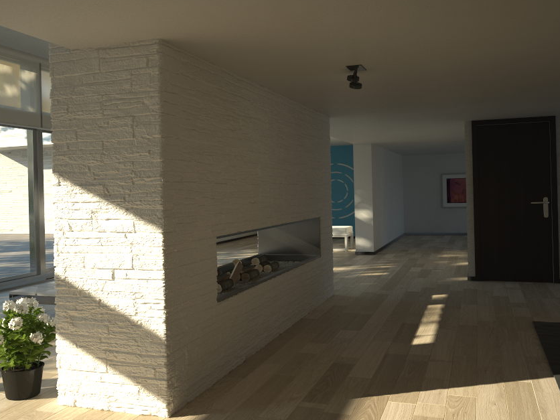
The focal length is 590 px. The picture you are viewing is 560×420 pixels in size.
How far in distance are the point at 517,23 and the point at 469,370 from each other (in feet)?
6.92

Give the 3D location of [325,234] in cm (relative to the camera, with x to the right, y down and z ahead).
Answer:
(48, 25, 631)

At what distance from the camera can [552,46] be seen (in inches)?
137

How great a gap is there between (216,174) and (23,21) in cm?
144

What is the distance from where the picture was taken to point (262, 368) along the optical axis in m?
3.92

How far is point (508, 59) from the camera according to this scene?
3806 mm

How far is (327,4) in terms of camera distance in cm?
254

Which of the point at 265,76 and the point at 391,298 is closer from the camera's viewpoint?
the point at 265,76

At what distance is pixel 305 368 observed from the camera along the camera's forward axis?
12.8ft

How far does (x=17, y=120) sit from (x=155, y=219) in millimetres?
5350

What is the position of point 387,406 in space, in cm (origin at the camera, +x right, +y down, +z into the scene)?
(57, 104, 320)

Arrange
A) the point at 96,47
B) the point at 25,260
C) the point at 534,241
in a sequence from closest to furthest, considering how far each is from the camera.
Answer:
the point at 96,47
the point at 534,241
the point at 25,260

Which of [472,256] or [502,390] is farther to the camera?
[472,256]

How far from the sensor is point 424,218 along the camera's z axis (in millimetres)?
14584

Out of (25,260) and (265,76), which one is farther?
(25,260)

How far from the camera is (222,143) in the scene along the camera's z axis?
376cm

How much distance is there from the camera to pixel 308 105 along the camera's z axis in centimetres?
557

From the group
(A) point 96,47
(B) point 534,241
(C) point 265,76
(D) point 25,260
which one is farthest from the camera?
(D) point 25,260

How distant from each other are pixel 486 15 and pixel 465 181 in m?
12.0

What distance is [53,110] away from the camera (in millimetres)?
3227

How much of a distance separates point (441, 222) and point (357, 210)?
470cm

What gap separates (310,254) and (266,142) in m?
1.92

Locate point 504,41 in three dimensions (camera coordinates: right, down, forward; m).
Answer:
(1.25, -0.94, 3.32)
